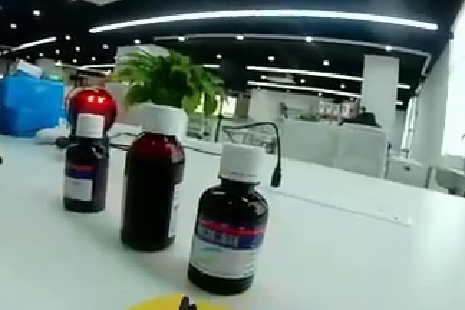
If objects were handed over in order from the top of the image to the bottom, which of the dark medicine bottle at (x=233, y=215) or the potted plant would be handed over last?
The dark medicine bottle
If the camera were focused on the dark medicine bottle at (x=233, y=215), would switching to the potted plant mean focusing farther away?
Yes
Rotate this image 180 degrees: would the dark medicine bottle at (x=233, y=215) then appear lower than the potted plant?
No
